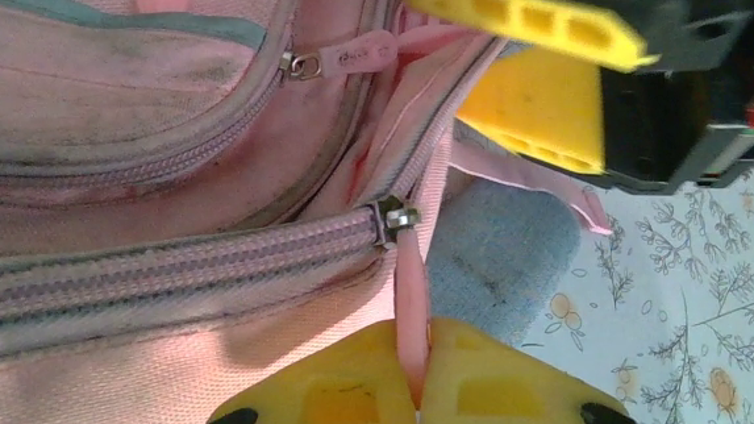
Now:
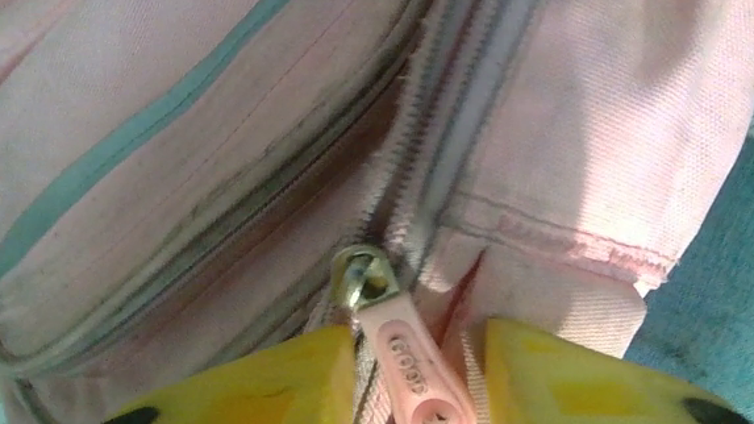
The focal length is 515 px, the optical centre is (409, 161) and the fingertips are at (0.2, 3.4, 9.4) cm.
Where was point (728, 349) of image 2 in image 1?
[520, 291]
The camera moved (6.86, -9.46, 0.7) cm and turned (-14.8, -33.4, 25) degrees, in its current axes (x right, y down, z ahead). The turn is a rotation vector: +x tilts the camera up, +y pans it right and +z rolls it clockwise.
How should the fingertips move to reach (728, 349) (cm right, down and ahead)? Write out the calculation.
Same point in image 1: (520, 291)
Lens distortion: small
Without the rotation = (520, 291) rotated by (14.8, 33.4, -25) degrees = (954, 14)
Parallax in y = 14 − 349 = -335 px
Pixels from centre = 14 − 161 = -147 px
Depth = (focal length × move down − pixels from centre × move ahead) ÷ parallax = (515 × (-9.46) − (-147) × 0.7) ÷ (-335) = (-4871.9 − (-102.9)) ÷ (-335) = -4769 ÷ (-335) = 14.2 cm
Right of the camera ≈ 8.9 cm
Down from the camera ≈ 5.3 cm
Offset = (right, down, depth) − fingertips = (8.9, 5.3, 14.2) − (0.2, 3.4, 9.4) = (8.7, 1.9, 4.8) cm
Between the fingers? no
